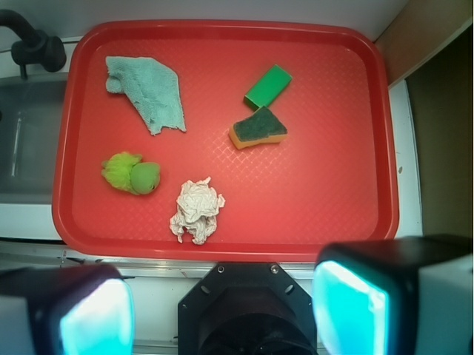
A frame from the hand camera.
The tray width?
Maybe 39.7 cm.
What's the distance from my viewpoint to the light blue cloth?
About 28.7 cm from the camera.
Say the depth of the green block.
About 28.6 cm from the camera.
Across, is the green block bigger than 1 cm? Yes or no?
yes
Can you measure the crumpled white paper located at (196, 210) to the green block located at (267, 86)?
They're about 16.7 cm apart.
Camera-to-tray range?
Looks like 28.0 cm.
